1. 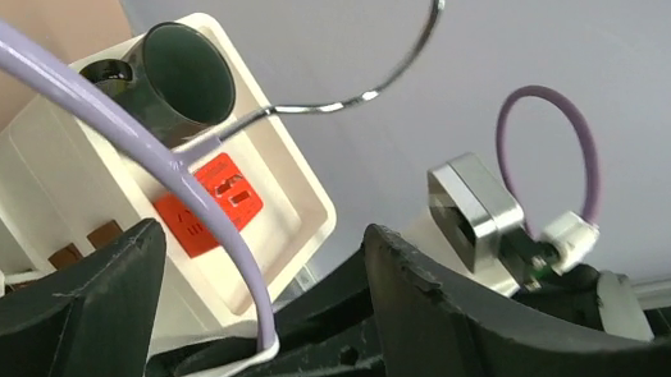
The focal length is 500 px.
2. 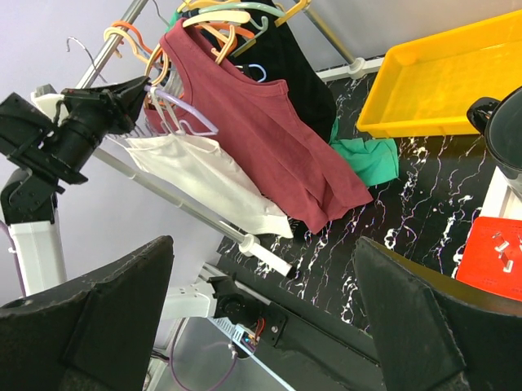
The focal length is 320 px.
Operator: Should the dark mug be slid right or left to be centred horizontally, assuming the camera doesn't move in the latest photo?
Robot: left
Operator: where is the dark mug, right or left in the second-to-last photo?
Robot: left
